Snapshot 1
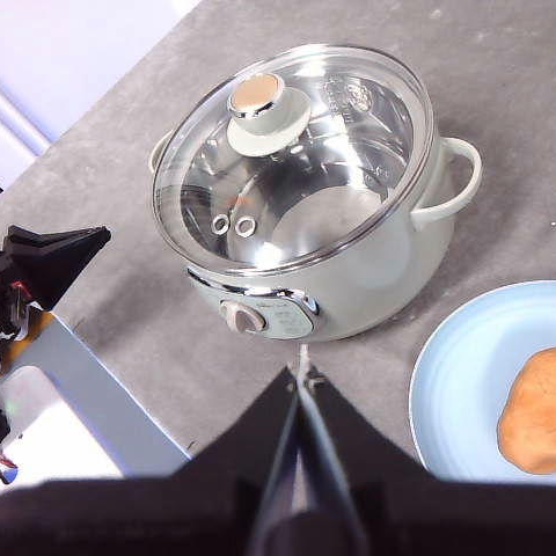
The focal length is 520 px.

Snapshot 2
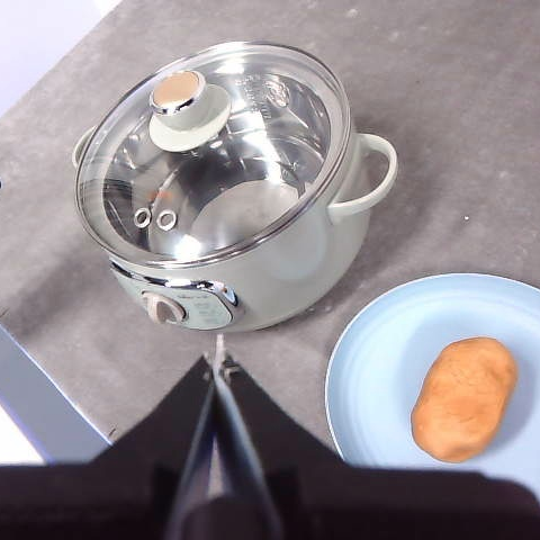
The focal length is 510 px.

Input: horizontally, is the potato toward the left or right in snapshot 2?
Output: right
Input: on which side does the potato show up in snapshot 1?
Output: right
